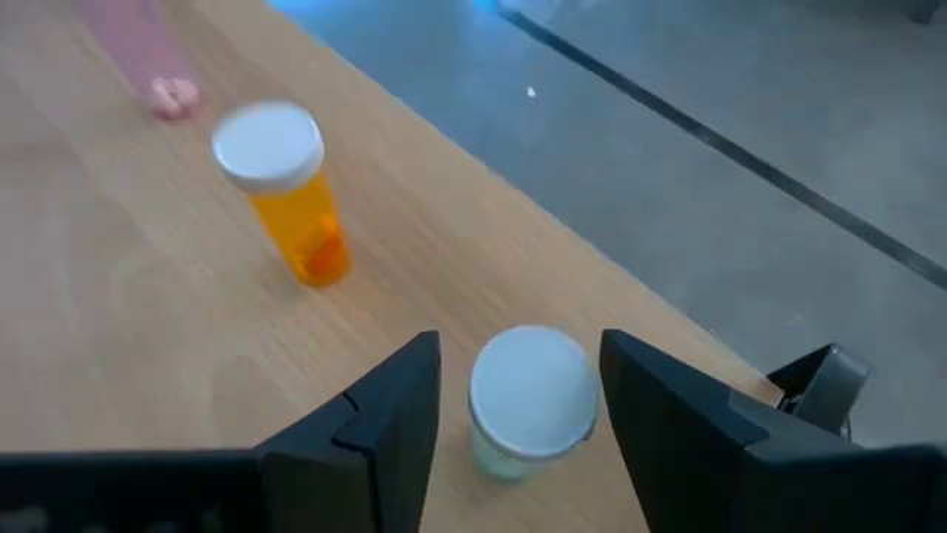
Q: Relative to the claw's center line in the wrist camera, how far up or down is the pink bottle at x=141, y=43 in m?
A: 0.077 up
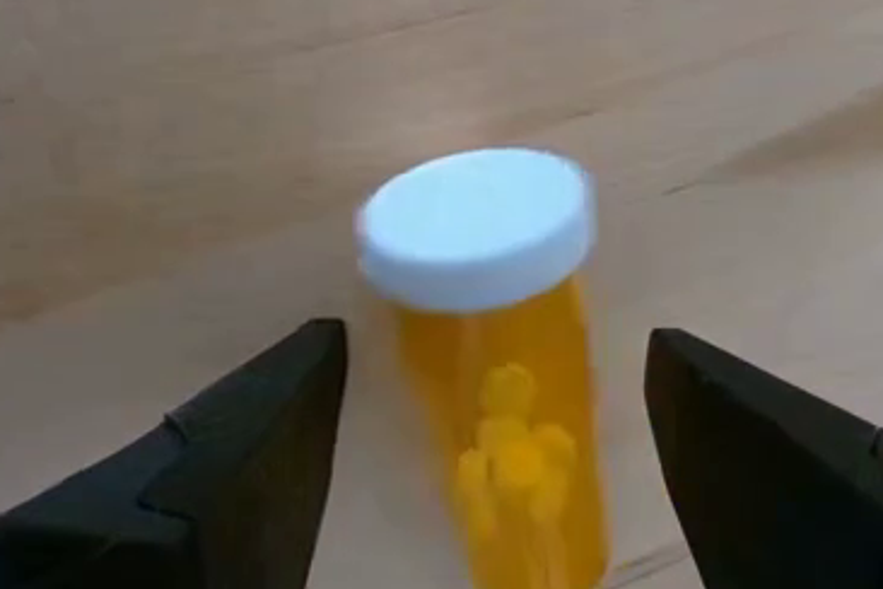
Q: Relative to the claw's center line in the wrist camera, how far up or down is the upright orange bottle at x=498, y=389 in m?
A: 0.002 down
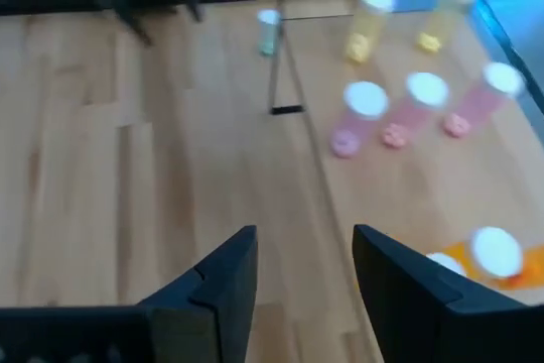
Q: Relative to the claw's center line in the wrist camera, how far up or down is the pink bottles at x=419, y=96 in m?
A: 0.034 up
